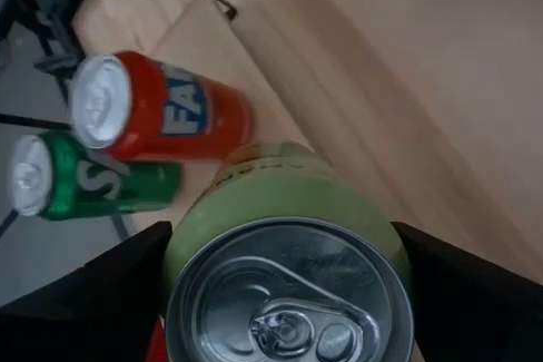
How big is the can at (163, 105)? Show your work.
Actual size ≈ 12.5 cm
Opposite edges: (70, 105), (249, 105)
Size in the image = 249 - 70 = 179 px
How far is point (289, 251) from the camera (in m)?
0.08
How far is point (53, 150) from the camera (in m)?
0.23
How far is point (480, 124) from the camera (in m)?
0.24
